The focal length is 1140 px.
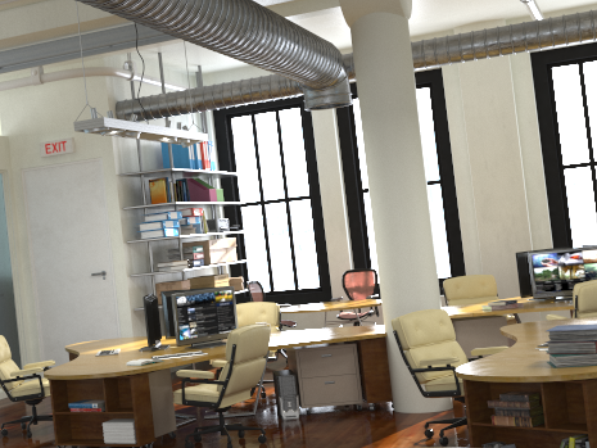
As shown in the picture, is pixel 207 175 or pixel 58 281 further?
pixel 207 175

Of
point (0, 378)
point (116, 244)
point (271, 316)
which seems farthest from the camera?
point (116, 244)

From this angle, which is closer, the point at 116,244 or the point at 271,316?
the point at 271,316

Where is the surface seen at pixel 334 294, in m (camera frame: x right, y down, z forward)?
(0.50, 1.07, 18.09)

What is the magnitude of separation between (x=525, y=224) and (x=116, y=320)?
5927 mm

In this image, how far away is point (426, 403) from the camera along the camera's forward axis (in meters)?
11.1

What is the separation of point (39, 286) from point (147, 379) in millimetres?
5802

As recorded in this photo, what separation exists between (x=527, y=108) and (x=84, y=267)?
6.66 meters

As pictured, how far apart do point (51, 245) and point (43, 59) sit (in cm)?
369

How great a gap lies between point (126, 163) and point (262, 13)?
577 centimetres

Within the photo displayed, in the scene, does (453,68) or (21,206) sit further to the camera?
(453,68)

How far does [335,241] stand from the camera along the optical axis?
1807cm

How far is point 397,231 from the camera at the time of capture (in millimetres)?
11138

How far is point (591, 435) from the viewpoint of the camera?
24.9ft

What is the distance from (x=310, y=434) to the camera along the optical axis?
10.3 meters

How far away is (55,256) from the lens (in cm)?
1521

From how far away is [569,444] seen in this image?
303 inches

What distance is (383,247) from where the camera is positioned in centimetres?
1122

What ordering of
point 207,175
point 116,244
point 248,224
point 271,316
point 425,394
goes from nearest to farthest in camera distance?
point 425,394, point 271,316, point 116,244, point 207,175, point 248,224

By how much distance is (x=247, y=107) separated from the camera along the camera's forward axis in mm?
18546

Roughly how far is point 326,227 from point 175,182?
3.12 meters

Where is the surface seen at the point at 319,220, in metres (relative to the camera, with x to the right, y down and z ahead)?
(0.28, -0.06, 18.31)

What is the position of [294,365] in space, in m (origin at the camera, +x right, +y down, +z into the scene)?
(-0.05, 1.38, 11.53)
